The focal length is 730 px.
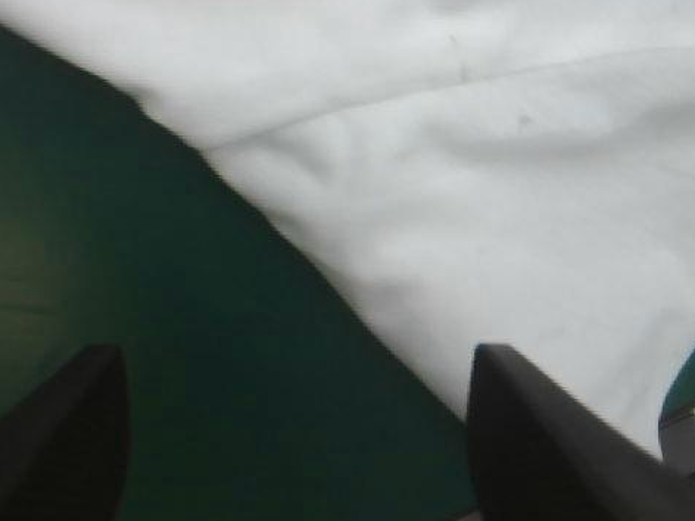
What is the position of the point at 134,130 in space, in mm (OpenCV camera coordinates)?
(-56, -34, 187)

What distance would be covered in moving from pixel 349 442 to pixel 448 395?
3.4 centimetres

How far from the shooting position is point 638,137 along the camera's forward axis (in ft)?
0.66

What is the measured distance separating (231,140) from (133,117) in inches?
1.10

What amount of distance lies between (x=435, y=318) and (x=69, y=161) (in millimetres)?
107

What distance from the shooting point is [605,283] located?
8.34 inches

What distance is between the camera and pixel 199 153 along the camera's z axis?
192 mm

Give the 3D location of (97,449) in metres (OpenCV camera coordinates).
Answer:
(-0.035, 0.027, 0.103)

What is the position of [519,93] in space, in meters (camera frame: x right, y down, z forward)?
(0.045, -0.044, 0.191)

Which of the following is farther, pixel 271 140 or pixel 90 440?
pixel 271 140

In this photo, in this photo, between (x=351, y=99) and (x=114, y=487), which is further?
(x=351, y=99)

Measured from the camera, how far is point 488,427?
4.46 inches

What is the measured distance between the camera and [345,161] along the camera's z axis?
0.627ft

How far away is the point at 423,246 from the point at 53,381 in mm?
118

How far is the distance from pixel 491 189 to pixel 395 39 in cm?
4.9

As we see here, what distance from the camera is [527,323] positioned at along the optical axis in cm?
20.9

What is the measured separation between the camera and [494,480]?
0.365 feet

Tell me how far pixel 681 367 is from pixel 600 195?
5.8 cm

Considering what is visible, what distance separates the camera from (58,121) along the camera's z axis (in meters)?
0.18

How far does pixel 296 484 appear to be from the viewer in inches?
8.70

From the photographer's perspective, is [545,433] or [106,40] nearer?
[545,433]
